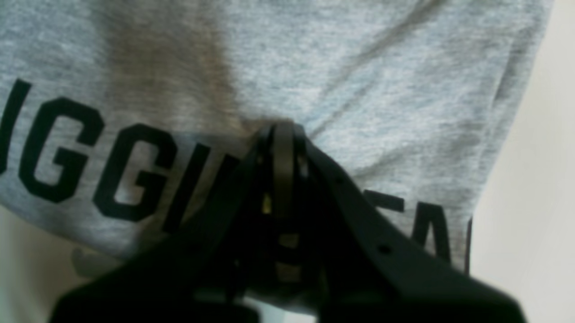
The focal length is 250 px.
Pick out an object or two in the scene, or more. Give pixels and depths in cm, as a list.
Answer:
- T-shirt (359,67): 12.2 cm
- lettering (71,168): 12.4 cm

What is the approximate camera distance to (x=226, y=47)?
119 millimetres

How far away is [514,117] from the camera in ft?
0.412

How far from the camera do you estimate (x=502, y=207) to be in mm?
128

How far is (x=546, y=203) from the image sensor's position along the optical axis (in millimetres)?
128

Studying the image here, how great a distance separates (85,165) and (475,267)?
212 mm

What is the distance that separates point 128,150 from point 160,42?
0.056 meters

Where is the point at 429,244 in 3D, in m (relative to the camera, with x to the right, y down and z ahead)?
(0.074, 0.044, 0.129)

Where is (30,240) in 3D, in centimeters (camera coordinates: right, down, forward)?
(-14.1, 4.3, 13.2)

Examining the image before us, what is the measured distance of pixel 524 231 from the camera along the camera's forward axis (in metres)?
0.130

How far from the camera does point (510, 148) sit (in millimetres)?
126

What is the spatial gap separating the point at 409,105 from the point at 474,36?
46 mm

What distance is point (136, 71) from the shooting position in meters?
0.122

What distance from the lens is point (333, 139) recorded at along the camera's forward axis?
0.125m

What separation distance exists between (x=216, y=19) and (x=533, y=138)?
17.1cm
